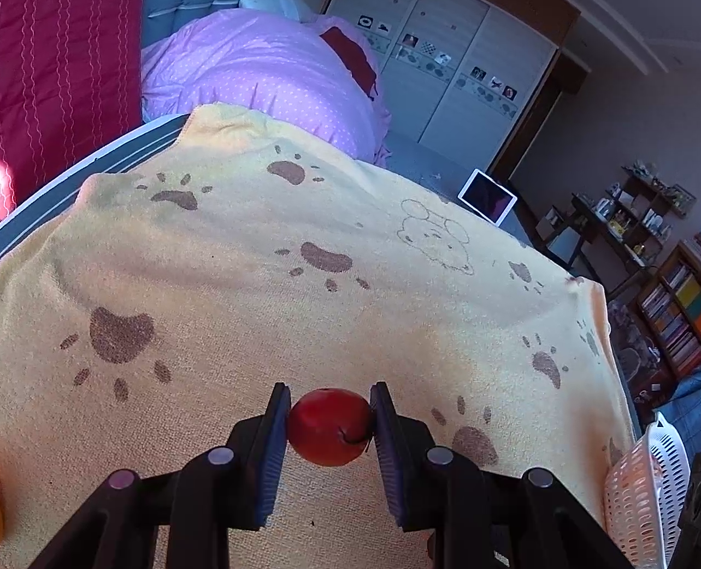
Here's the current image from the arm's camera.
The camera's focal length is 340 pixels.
Query: closer one? point (84, 435) / point (186, 186)
Result: Point (84, 435)
Query: distance camera point (361, 278)
Result: 0.262 meters
Query: How far is point (77, 117) from me, looking through this camera?
Result: 0.539 meters
Query: As seen in the photo, which lies farther from the camera: point (448, 95) or point (448, 324)?
Result: Point (448, 95)
Query: What's the camera depth reading for point (308, 306)?
Result: 0.223 meters
